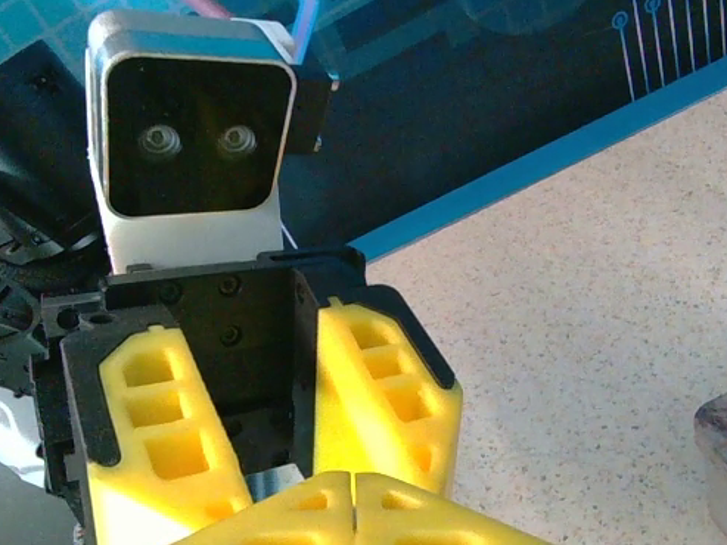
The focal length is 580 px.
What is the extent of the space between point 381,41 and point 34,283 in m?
0.466

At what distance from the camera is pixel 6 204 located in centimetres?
19.2

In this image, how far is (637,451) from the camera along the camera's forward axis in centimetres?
36.2

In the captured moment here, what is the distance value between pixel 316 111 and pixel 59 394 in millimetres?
102

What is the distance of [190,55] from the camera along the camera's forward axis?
0.406 feet

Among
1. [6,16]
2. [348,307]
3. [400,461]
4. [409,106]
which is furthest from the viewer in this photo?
[409,106]

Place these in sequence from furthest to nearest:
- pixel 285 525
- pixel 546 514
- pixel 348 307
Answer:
pixel 546 514
pixel 348 307
pixel 285 525

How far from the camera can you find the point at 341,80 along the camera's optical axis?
1.996 feet

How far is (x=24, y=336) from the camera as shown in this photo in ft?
0.810

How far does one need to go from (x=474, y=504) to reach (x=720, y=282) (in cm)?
24.7

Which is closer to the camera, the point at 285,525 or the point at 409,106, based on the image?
the point at 285,525

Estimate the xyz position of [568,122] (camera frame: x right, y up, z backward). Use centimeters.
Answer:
(23.9, 17.5, -68.4)

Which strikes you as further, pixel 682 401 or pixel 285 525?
pixel 682 401

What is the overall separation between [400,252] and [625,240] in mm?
226

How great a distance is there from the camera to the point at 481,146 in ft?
2.227

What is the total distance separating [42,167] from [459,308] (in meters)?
0.394

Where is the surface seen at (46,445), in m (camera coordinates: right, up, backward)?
(-0.086, -0.047, -0.152)

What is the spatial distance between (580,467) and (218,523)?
13.76 inches

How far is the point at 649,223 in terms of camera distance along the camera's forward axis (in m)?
0.510

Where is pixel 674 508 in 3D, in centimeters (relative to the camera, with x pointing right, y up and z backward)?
(17.8, -13.6, -32.9)

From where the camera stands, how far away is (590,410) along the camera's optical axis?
39.8cm

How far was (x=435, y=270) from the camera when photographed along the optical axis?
58.2 centimetres
